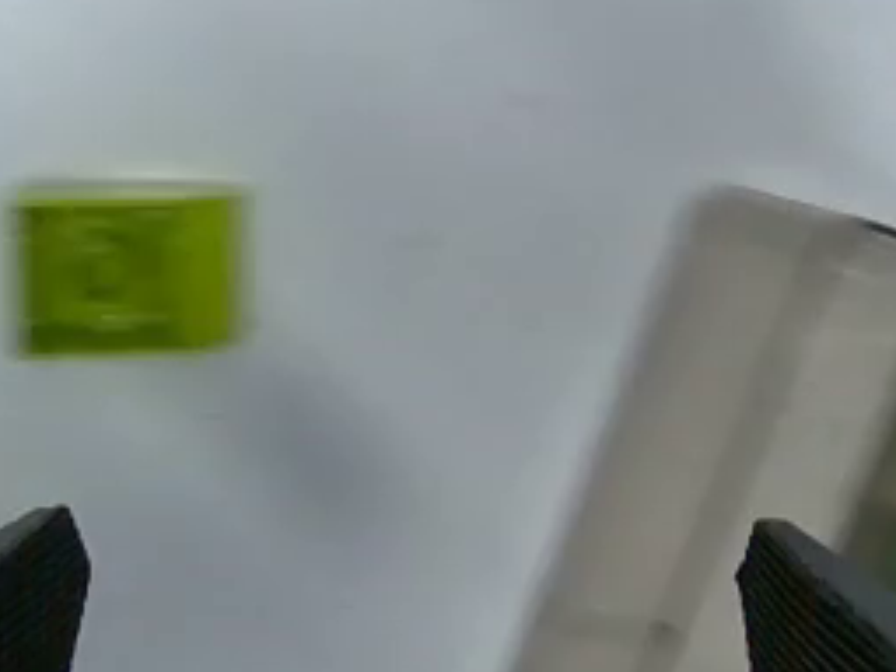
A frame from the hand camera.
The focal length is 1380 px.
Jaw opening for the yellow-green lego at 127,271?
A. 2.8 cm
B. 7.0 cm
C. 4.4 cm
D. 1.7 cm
C
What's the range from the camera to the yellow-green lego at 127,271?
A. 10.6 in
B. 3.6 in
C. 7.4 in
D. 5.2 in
A
